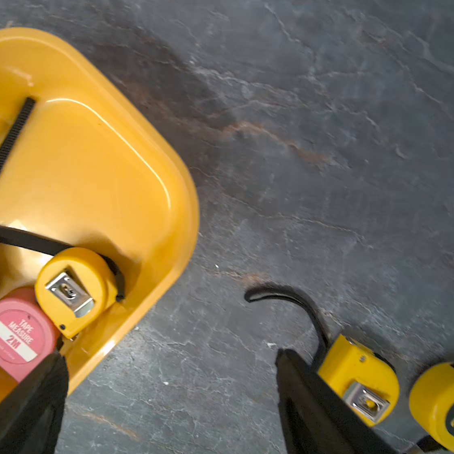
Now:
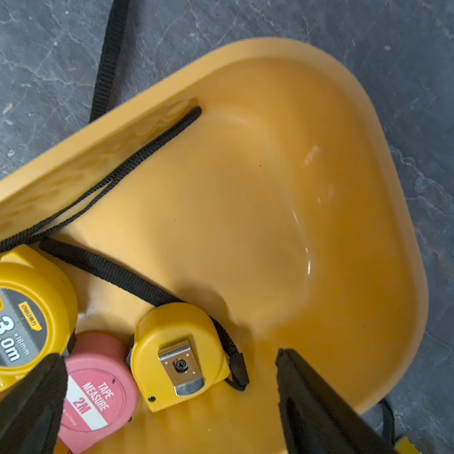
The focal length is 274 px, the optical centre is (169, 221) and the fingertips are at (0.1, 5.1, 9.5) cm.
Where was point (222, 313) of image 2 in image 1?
[110, 248]
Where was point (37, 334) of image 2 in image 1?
out of view
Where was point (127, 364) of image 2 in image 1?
[36, 301]
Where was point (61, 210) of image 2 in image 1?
out of view
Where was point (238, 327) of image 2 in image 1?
[128, 257]
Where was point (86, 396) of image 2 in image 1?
[14, 333]
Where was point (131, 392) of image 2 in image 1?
[45, 323]
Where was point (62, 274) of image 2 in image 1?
out of view
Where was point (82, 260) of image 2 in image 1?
out of view
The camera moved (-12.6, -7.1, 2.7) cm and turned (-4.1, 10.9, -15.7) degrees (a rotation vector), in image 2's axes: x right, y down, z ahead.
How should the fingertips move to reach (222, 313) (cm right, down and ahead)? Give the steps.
Same point in image 1: (110, 248)
Lens distortion: small
With the camera's turn undone = (110, 248) rotated by (4.1, -10.9, 15.7) degrees = (50, 204)
Disparity in x = 50 - 222 = -172 px
Pixels from centre = 50 - 169 = -119 px
Depth = (focal length × move right - pixels from centre × move ahead) / disparity = (274 × (-12.6) - (-119) × 2.7) / (-172) = (-3452.4 - (-321.3)) / (-172) = -3131.1 / (-172) = 18.2 cm
Right of the camera ≈ 3.5 cm
Down from the camera ≈ 5.7 cm
From the fingertips = (right, down, depth) - fingertips = (3.5, 5.7, 18.2) - (0.1, 5.1, 9.5) = (3.4, 0.6, 8.7) cm
Between the fingers? no
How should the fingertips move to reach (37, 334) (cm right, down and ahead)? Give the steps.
Same point in image 1: out of view, so can't triangulate
Depth ≈ 13.7 cm
Right of the camera ≈ -6.6 cm
Down from the camera ≈ 5.3 cm
From the fingertips = (right, down, depth) - fingertips = (-6.6, 5.3, 13.7) - (0.1, 5.1, 9.5) = (-6.7, 0.2, 4.2) cm
Between the fingers? no
